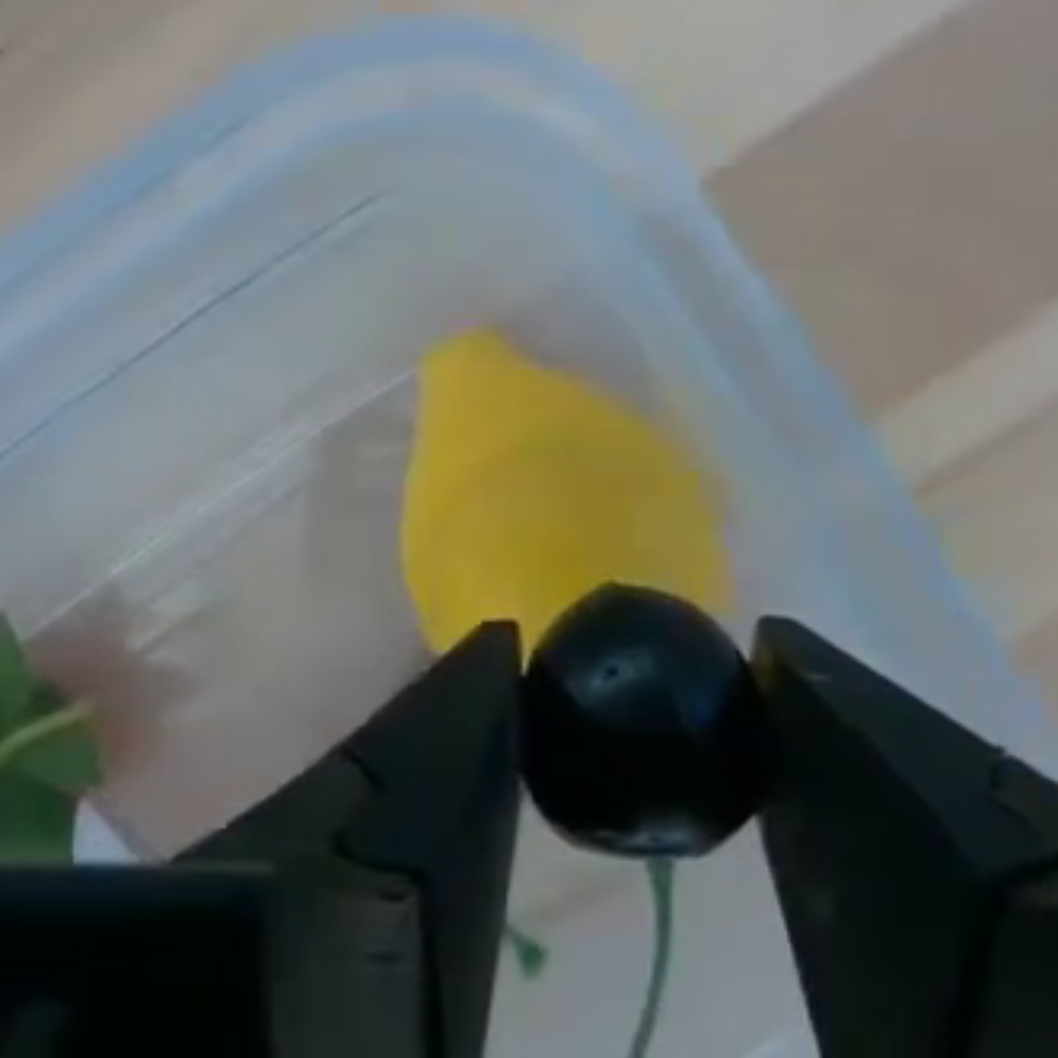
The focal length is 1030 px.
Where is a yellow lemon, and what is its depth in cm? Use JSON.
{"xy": [556, 495], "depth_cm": 15.3}
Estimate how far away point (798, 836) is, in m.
0.09
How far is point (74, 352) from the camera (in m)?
0.17
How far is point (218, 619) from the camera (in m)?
0.17
